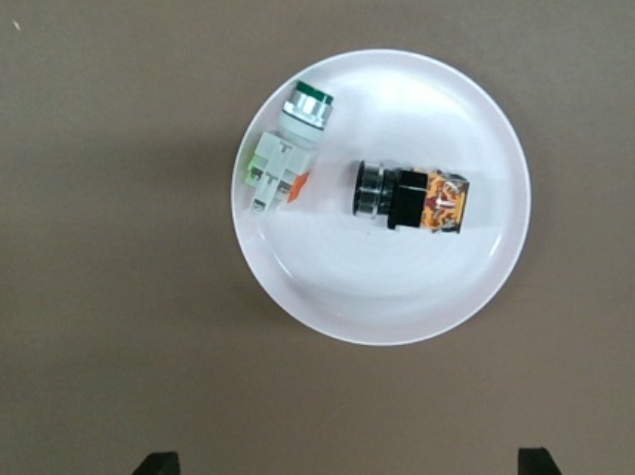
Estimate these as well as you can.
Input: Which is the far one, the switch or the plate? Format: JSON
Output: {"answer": "plate"}
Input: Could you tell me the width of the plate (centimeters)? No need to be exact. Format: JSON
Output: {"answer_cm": 18}
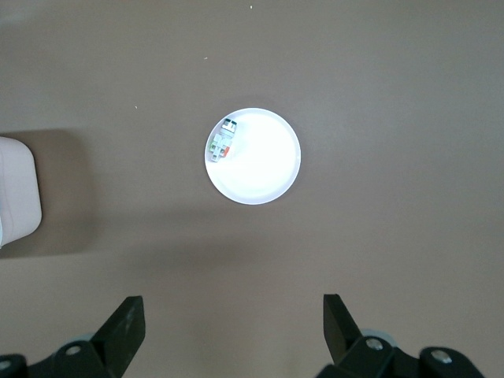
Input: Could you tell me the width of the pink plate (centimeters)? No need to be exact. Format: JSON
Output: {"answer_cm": 18}
